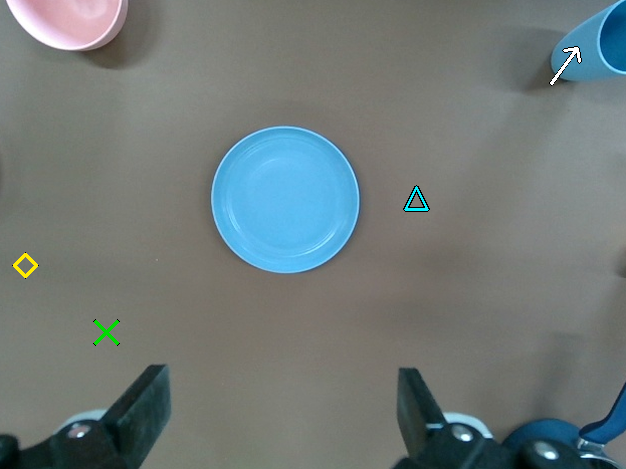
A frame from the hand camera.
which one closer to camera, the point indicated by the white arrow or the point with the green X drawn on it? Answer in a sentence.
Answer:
Of the point indicated by the white arrow and the point with the green X drawn on it, the one in front from the camera's view is the point indicated by the white arrow.
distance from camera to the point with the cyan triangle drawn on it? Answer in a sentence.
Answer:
From where the picture was taken, the point with the cyan triangle drawn on it is about 54.6 cm away.
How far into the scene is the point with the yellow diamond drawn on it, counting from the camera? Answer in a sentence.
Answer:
The distance between the camera and the point with the yellow diamond drawn on it comes out to 57.0 cm.
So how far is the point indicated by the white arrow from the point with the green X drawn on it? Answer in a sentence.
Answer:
Taking depth into account, the point indicated by the white arrow and the point with the green X drawn on it are 74.6 cm apart.
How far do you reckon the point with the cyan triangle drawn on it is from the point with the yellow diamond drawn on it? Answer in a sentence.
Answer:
A string stretched from the point with the cyan triangle drawn on it to the point with the yellow diamond drawn on it would measure 57.9 cm.
